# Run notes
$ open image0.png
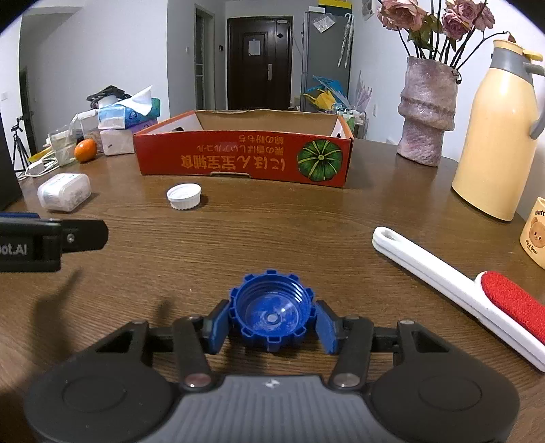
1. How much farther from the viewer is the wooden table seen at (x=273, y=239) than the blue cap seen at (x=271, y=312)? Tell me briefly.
9.1 centimeters more distance.
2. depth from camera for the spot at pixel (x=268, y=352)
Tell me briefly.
Close to 14.0 centimeters.
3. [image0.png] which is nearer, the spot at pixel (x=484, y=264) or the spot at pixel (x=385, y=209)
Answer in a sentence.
That's the spot at pixel (x=484, y=264).
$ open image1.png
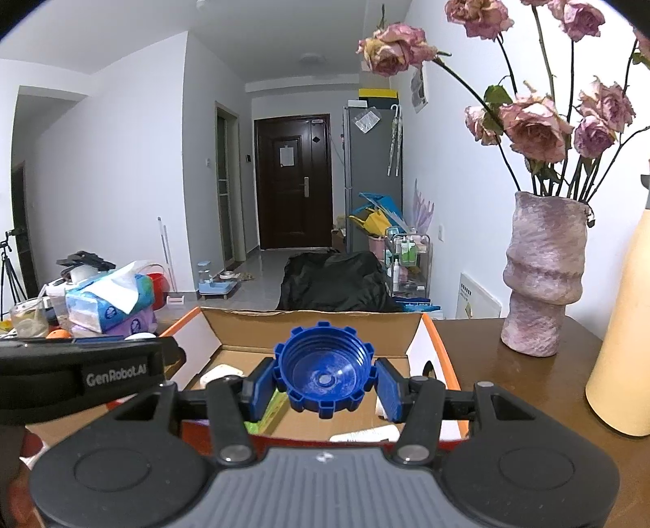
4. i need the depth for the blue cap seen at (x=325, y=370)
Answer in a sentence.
I'd estimate 14.7 centimeters.
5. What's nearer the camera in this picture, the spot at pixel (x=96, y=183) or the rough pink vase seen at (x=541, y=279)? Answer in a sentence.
The rough pink vase seen at (x=541, y=279) is the nearer one.
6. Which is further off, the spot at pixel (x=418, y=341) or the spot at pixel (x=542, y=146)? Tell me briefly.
Probably the spot at pixel (x=418, y=341).
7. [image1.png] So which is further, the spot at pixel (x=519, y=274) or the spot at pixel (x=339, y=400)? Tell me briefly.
Looks like the spot at pixel (x=519, y=274).
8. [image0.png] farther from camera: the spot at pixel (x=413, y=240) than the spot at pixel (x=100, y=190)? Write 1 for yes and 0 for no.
0
